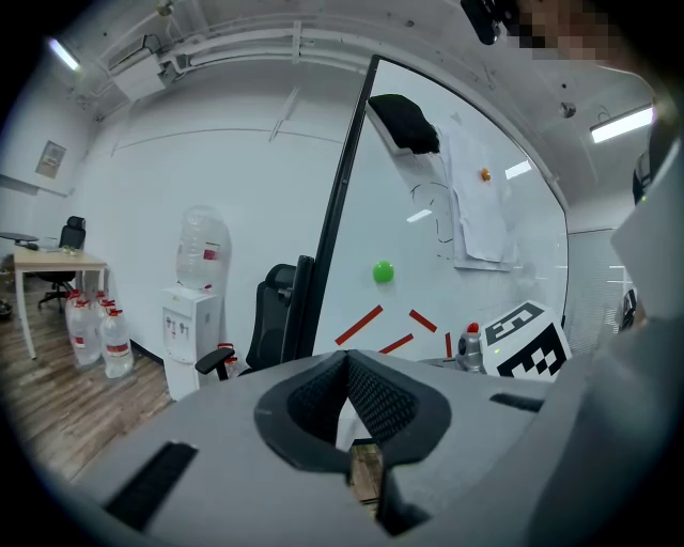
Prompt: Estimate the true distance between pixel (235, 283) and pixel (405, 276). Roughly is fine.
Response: Approximately 109cm

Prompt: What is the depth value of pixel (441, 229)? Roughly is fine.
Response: Approximately 24cm

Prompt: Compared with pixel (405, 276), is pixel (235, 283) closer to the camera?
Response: No

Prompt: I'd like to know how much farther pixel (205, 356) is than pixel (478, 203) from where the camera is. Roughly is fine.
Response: Approximately 32cm

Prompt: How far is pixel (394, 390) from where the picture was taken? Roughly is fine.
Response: Approximately 6cm

